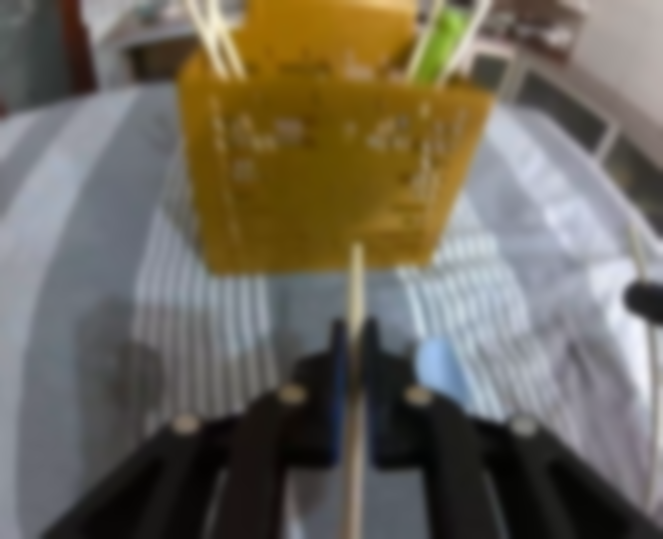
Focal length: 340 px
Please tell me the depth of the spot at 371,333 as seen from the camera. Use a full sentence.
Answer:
Looking through the camera, the spot at 371,333 is about 11.1 cm away.
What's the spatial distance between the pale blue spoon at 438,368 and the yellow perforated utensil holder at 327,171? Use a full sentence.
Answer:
The vector from the pale blue spoon at 438,368 to the yellow perforated utensil holder at 327,171 has a length of 12.3 cm.
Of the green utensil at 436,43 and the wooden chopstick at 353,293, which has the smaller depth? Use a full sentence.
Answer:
Between the green utensil at 436,43 and the wooden chopstick at 353,293, the one that comes first in depth is the wooden chopstick.
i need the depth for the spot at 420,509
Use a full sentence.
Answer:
Relative to the camera, the spot at 420,509 sits at a depth of 13.7 cm.
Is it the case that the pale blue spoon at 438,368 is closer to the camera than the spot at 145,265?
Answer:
Yes
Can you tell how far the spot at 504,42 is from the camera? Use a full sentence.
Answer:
In camera coordinates, the spot at 504,42 has a depth of 101.3 cm.
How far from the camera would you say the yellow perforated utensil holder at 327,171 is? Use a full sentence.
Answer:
The depth of the yellow perforated utensil holder at 327,171 is 16.2 cm.
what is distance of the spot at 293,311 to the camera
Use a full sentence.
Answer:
The z-distance from the camera to the spot at 293,311 is 20.2 cm.
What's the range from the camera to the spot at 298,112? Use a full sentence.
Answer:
From the viewpoint of this photo, the spot at 298,112 is 13.5 cm away.
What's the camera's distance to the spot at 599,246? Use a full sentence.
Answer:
In camera coordinates, the spot at 599,246 has a depth of 26.8 cm.
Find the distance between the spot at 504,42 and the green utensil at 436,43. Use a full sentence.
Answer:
The green utensil at 436,43 lies at a distance from the spot at 504,42 of about 130.8 cm.
